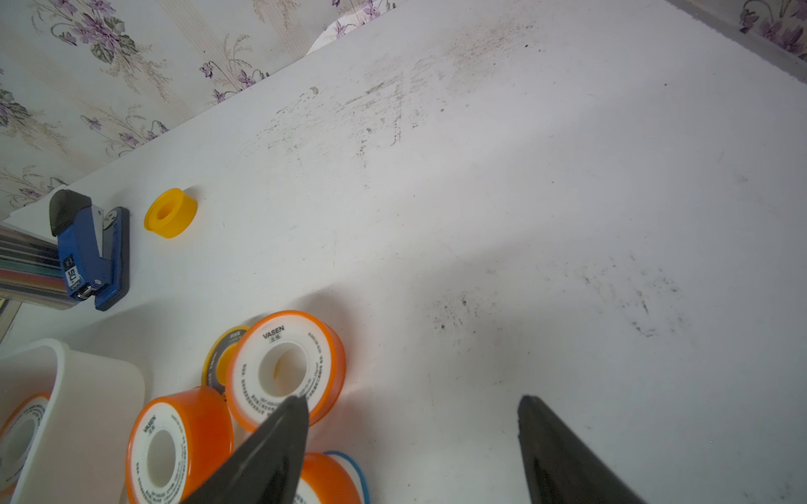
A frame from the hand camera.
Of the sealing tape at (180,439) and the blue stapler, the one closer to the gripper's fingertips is the sealing tape.
